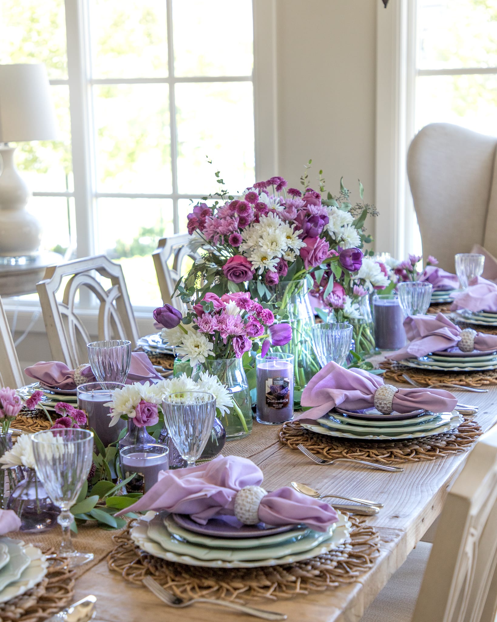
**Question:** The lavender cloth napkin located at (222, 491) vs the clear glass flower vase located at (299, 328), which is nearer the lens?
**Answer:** The lavender cloth napkin.

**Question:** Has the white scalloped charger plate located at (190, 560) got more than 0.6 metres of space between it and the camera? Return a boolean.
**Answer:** True

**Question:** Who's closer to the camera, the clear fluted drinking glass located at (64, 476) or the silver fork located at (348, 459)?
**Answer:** The clear fluted drinking glass.

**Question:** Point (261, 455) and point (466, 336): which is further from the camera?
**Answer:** Point (466, 336).

